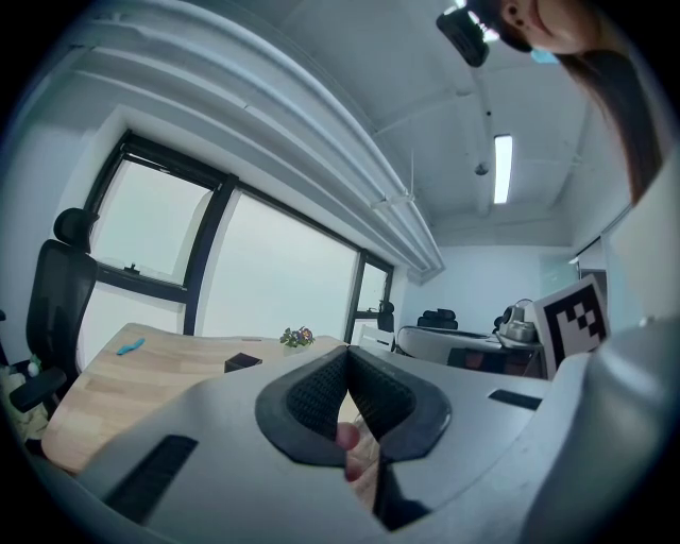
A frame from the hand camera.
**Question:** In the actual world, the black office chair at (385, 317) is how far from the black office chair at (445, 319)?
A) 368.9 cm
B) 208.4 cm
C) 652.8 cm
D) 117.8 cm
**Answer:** D

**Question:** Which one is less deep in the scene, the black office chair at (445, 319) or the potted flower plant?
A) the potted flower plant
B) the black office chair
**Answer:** A

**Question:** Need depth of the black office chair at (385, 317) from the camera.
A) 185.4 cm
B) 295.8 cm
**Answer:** A

